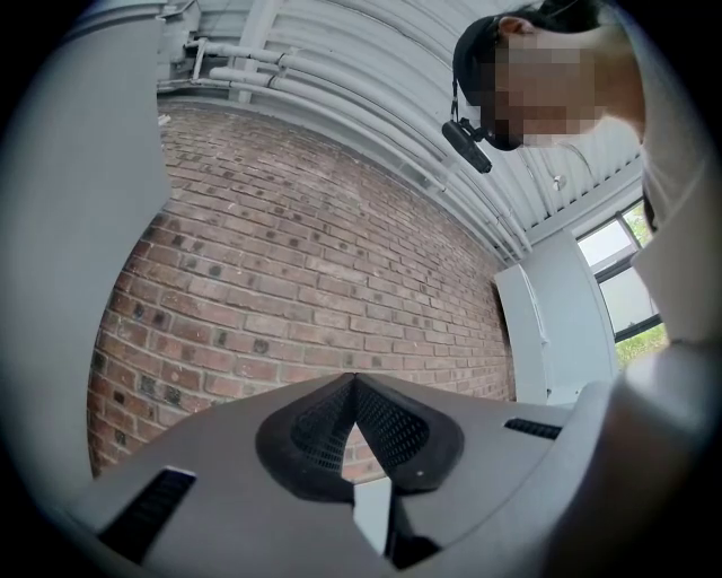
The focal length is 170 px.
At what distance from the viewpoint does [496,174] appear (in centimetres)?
138.9

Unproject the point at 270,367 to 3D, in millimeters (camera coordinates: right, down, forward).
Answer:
(-234, 206, 392)

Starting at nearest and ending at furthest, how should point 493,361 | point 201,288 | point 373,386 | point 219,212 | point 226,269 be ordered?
point 373,386
point 201,288
point 226,269
point 219,212
point 493,361

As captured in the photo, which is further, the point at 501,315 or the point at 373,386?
the point at 501,315

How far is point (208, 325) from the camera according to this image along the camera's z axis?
0.348 m

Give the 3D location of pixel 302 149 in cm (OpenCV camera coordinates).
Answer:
(-32.9, -81.3, 79.7)

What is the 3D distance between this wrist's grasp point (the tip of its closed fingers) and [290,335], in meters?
0.403

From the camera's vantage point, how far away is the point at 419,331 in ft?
2.302

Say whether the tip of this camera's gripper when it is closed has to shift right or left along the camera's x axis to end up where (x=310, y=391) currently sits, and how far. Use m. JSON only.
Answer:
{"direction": "left", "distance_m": 0.034}

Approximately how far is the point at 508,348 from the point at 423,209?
4.714 feet

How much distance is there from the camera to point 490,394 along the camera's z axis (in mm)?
830

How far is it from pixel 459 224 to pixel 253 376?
6.696 ft

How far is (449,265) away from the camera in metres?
1.072

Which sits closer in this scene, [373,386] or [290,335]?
[373,386]

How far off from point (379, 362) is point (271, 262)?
1.601 ft

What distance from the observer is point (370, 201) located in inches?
34.94

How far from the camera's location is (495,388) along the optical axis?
2.909ft

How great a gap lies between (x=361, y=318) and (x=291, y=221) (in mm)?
442

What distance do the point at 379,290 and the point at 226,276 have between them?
532mm

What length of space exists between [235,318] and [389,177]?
133.8 cm

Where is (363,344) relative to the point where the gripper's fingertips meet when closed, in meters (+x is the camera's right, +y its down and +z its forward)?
(0.006, 0.134, 0.442)

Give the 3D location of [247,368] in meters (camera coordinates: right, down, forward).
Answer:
(-0.285, 0.203, 0.363)

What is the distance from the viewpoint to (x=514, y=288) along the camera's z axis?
3.882 feet

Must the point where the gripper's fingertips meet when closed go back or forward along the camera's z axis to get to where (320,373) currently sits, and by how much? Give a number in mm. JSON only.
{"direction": "forward", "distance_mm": 342}

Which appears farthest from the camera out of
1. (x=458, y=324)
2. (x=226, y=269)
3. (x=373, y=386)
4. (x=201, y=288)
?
(x=458, y=324)

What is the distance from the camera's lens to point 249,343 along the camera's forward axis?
0.389 metres

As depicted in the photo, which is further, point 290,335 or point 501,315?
point 501,315
